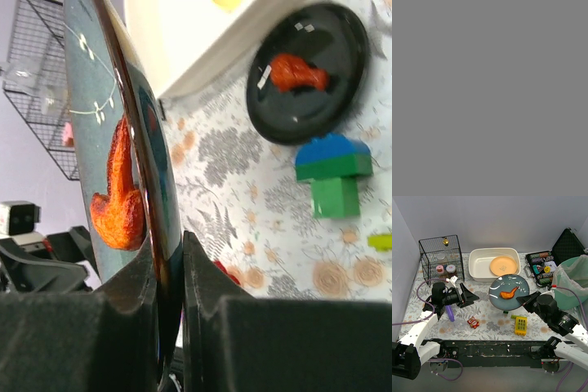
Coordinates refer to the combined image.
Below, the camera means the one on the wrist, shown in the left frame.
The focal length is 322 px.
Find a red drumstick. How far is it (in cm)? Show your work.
Pixel: (308, 73)
Edge pixels: (270, 72), (326, 72)
Apparent span = 326 − 270 = 56 px
Actual span ≈ 6.1 cm
Distance from the camera = focal length × actual span / apparent span = 322 × 6.1 / 56 = 35.1 cm
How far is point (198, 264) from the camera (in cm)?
10.3
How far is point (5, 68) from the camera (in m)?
0.528
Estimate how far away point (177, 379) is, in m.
0.511
